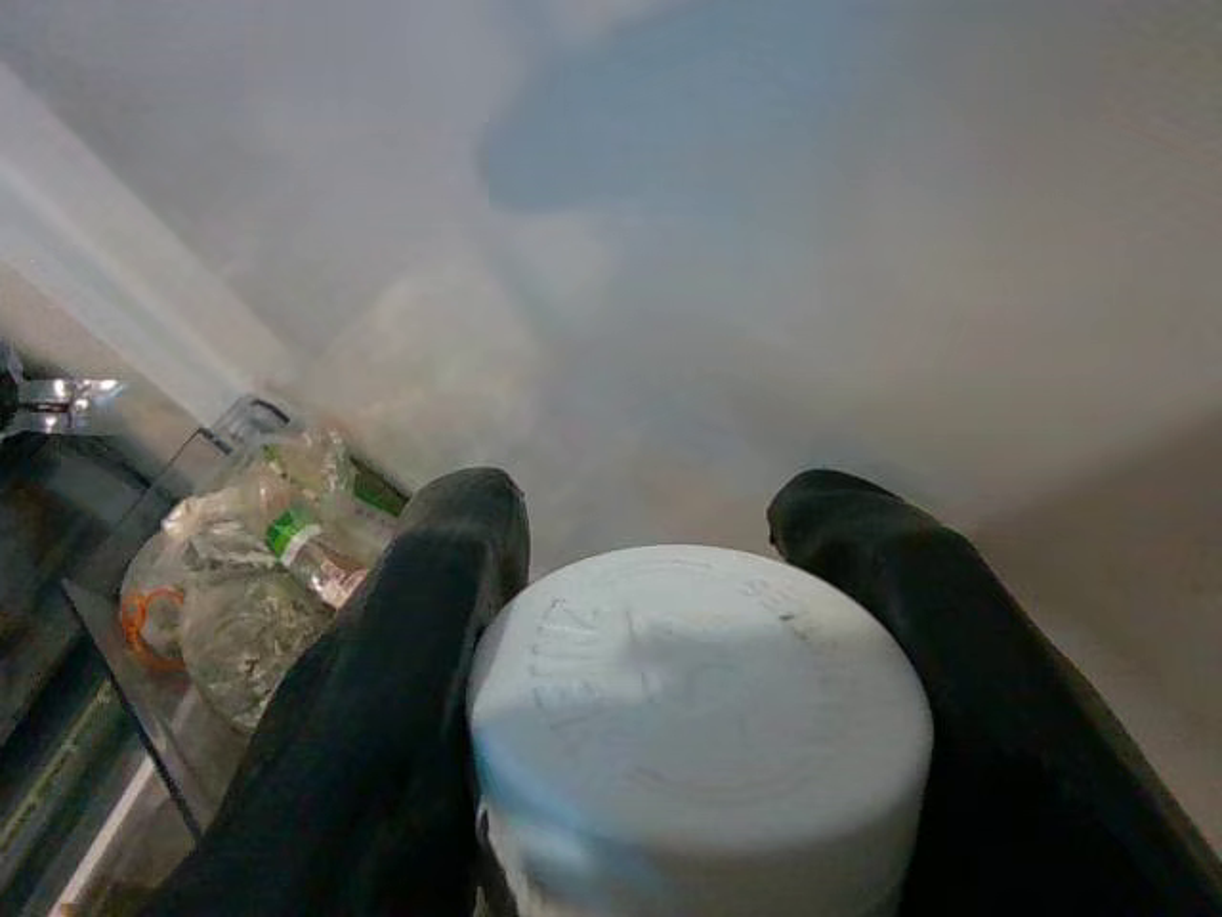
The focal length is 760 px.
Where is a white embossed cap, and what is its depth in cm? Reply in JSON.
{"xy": [701, 730], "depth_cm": 5.9}
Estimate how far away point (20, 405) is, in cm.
43.3
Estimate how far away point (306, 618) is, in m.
0.296
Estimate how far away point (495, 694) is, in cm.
6.1
